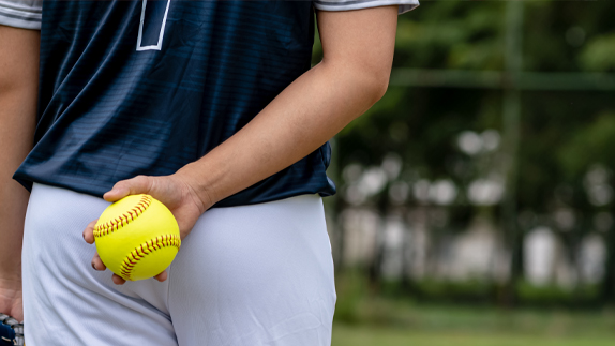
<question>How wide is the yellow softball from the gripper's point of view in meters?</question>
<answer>0.10</answer>
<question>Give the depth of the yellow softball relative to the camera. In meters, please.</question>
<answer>1.23</answer>
